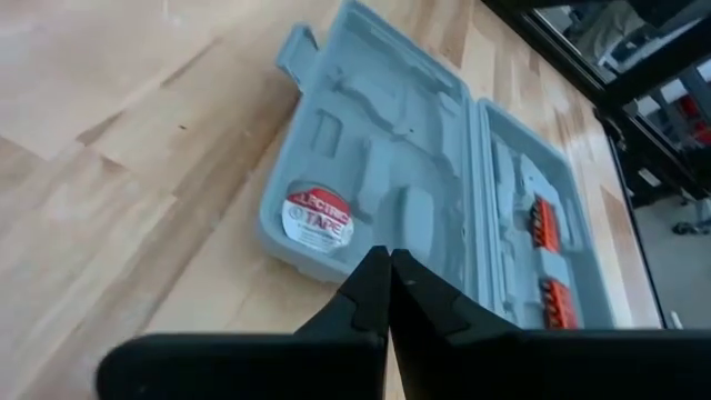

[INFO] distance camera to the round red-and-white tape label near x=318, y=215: 16.8 centimeters
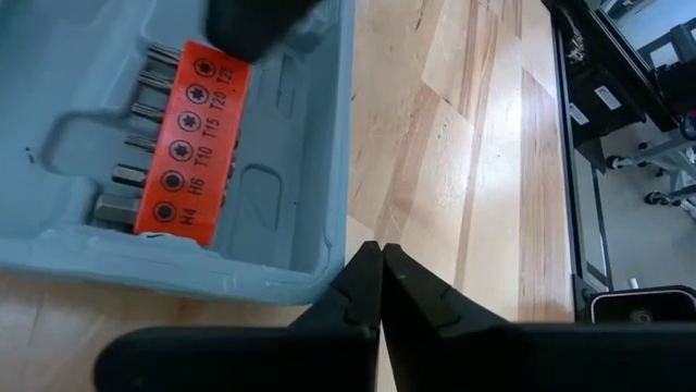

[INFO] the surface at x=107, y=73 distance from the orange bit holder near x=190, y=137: 4.5 centimeters
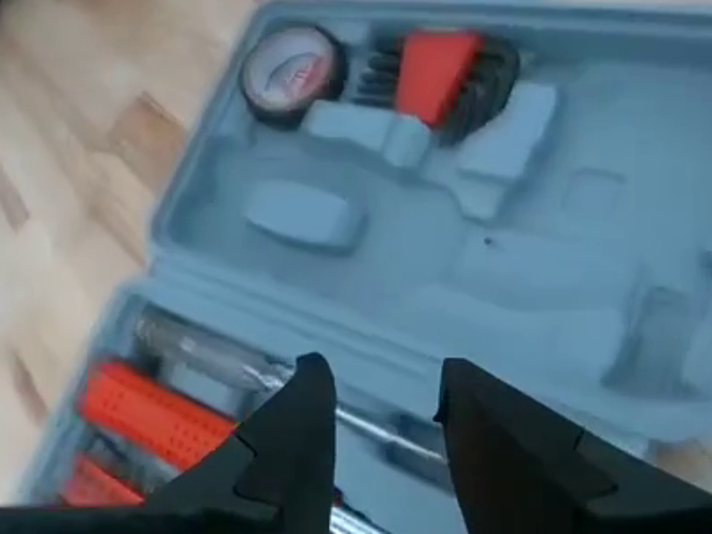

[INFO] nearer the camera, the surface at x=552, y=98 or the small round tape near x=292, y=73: the surface at x=552, y=98
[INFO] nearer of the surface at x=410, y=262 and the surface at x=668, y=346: the surface at x=668, y=346
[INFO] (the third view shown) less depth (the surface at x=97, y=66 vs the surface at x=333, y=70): the surface at x=333, y=70
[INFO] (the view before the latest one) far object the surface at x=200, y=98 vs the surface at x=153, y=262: the surface at x=200, y=98
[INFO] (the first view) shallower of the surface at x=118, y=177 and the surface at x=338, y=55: the surface at x=118, y=177
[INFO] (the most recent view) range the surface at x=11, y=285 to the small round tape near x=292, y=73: 18.5 centimeters
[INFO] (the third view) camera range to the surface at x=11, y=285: 29.3 centimeters
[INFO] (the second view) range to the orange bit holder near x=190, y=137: 10.8 centimeters
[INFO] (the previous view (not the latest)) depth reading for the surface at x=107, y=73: 12.1 centimeters
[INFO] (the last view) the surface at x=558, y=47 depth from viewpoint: 20.3 centimeters
